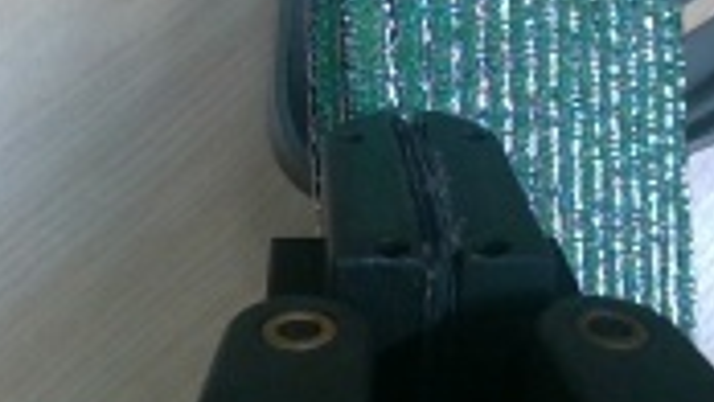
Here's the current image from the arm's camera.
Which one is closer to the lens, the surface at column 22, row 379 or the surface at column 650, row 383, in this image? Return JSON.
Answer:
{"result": "surface at column 650, row 383"}
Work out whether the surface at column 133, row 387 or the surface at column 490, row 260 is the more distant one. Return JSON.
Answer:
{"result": "surface at column 133, row 387"}
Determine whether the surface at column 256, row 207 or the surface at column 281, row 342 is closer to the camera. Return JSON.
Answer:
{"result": "surface at column 281, row 342"}
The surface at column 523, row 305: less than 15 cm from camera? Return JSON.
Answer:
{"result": true}
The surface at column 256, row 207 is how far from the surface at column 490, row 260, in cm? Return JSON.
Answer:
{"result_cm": 16.0}
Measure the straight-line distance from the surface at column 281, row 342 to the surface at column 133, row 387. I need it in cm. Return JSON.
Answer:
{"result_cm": 16.9}
